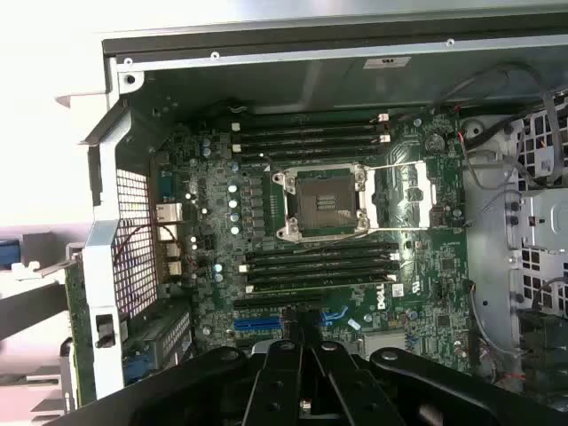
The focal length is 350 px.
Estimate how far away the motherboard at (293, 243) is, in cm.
34.8
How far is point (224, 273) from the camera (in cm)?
35.0
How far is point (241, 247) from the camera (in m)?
0.350
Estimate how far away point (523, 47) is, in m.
0.203
